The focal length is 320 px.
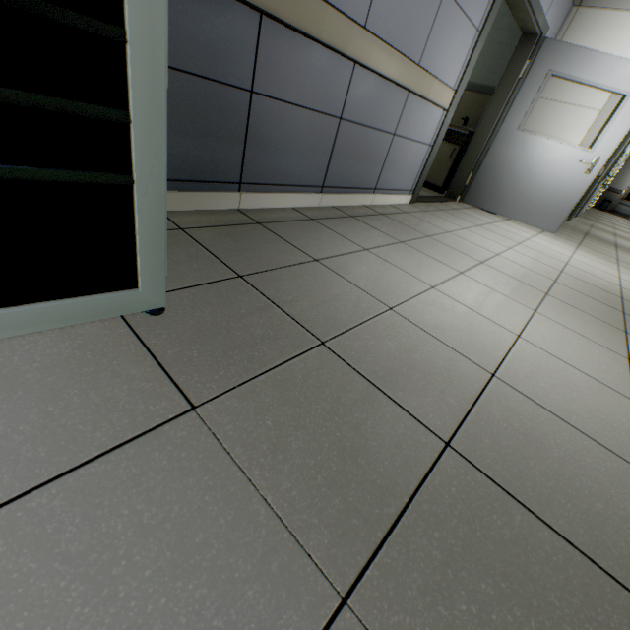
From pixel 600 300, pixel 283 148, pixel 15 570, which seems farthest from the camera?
pixel 600 300

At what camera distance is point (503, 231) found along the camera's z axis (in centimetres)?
395

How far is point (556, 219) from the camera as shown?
4664 millimetres

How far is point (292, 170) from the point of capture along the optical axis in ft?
7.39

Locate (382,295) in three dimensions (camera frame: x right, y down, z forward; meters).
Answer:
(0.34, -0.10, 1.58)

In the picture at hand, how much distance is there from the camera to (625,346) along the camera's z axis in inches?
74.2

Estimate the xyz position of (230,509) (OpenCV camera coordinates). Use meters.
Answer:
(-0.17, 0.38, 0.62)

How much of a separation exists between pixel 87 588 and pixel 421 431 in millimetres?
794

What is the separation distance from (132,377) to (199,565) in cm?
47

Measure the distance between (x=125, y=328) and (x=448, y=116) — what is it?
12.4ft

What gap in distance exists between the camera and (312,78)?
1.96 m

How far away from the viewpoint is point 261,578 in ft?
1.80

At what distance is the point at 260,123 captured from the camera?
6.15 feet

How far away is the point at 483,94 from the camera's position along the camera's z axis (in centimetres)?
501

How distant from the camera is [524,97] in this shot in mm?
4156

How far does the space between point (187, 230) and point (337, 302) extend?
0.86m

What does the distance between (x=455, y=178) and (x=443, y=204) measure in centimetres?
77

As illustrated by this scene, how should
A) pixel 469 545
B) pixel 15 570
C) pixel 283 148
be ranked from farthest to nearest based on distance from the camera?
1. pixel 283 148
2. pixel 469 545
3. pixel 15 570

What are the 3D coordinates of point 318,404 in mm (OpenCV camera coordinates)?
(10, 254, 899)

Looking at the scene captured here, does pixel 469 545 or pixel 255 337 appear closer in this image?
pixel 469 545

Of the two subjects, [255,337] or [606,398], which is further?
[606,398]

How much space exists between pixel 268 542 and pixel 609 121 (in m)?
5.90

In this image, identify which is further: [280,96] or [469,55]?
[469,55]
